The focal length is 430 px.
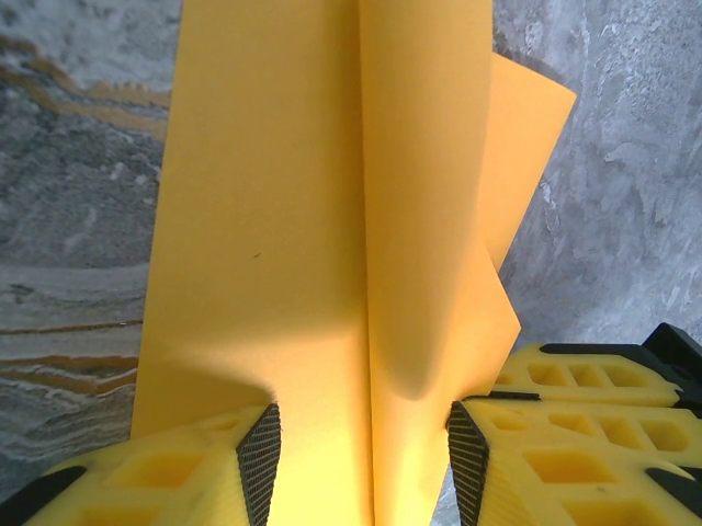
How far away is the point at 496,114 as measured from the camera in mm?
92

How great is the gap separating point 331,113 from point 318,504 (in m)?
0.100

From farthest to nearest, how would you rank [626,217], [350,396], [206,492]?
1. [626,217]
2. [350,396]
3. [206,492]

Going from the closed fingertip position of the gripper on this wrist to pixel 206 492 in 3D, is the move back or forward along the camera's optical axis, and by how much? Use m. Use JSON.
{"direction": "back", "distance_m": 0.036}

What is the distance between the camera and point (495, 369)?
0.379 ft

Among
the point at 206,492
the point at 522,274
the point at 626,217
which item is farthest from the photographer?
the point at 626,217

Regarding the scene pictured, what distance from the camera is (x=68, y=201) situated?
0.052 m

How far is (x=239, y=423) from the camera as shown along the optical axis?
77 mm

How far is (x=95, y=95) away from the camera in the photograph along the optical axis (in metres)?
0.049

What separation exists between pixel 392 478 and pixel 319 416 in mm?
33

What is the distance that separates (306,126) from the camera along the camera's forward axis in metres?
0.067

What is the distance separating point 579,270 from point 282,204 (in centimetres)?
14.9

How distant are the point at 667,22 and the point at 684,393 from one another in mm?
112

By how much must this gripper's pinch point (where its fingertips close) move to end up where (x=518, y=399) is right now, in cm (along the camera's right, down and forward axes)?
(4.4, 0.3, 2.8)

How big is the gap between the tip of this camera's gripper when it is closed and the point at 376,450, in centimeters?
2.5

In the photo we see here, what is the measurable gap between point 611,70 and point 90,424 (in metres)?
0.150

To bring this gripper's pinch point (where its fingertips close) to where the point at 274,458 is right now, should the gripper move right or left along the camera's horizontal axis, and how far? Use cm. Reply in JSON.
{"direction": "left", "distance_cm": 1.9}

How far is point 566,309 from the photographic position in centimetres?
18.7

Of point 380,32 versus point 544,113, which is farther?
point 544,113

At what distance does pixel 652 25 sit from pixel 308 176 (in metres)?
0.123

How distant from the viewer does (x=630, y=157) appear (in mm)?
158

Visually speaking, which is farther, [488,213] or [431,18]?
[488,213]

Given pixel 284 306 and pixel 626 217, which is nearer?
pixel 284 306

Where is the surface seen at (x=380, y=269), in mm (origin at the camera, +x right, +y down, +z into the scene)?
(4, 1, 82)

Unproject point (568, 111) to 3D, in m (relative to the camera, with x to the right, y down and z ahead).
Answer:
(0.056, -0.040, 0.112)

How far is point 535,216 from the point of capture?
0.131 meters

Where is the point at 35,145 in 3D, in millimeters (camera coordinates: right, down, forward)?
(-36, -13, 48)
